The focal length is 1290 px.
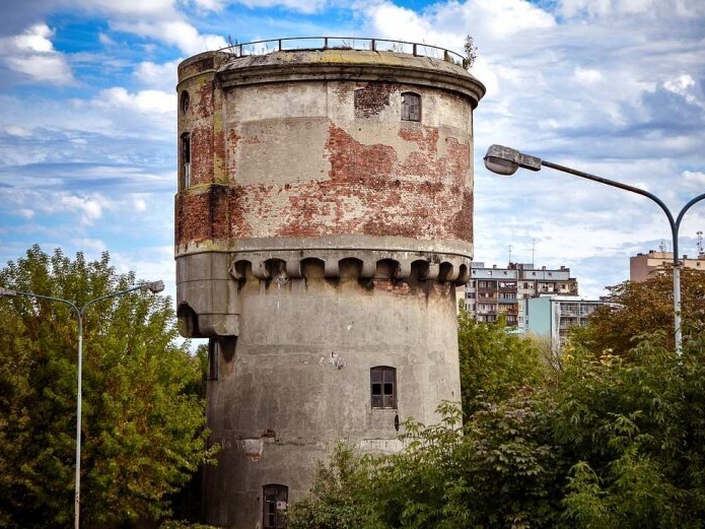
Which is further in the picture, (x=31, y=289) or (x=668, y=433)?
(x=31, y=289)

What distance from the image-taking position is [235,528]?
1492 inches

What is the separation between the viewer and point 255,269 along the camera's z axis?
1488 inches

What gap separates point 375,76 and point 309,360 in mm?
8450

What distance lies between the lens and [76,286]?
1556 inches

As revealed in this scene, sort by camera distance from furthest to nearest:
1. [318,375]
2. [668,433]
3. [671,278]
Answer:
[671,278] → [318,375] → [668,433]

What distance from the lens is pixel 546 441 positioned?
2492cm

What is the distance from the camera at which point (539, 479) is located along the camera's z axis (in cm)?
2386

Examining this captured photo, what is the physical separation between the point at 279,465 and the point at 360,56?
475 inches

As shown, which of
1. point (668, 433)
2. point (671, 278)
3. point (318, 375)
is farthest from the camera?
point (671, 278)

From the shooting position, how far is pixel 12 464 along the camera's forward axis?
36443 millimetres

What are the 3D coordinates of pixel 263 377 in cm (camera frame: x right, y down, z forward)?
(-261, 329, 3782)

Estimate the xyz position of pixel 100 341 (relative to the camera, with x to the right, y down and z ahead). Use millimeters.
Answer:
(-7485, 2294, 38572)

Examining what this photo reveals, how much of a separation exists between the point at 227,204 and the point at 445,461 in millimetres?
14229

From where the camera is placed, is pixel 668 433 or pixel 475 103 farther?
pixel 475 103

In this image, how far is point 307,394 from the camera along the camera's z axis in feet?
122

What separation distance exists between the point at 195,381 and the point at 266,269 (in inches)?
387

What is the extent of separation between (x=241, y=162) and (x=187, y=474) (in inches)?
367

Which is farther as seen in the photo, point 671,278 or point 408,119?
point 671,278

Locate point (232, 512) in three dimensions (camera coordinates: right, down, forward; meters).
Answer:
(-3.52, 7.29, 38.11)

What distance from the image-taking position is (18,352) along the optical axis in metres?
37.6

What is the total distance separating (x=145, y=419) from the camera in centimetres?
3777

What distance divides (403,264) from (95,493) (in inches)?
427
